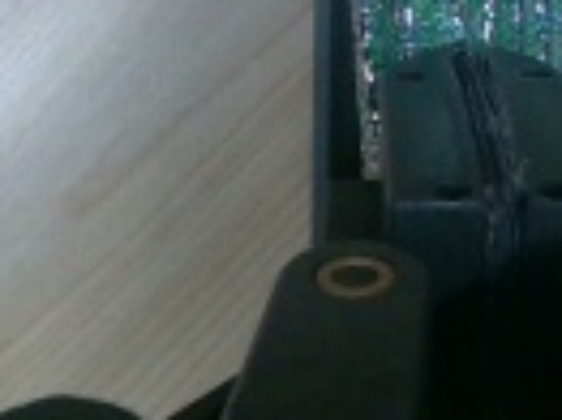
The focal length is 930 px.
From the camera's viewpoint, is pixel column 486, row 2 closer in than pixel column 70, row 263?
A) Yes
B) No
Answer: A
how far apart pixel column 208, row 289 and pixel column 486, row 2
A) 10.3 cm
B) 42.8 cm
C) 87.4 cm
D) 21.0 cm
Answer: A
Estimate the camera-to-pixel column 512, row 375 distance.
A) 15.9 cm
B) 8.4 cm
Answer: B
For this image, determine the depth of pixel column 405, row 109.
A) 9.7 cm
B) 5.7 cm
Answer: A
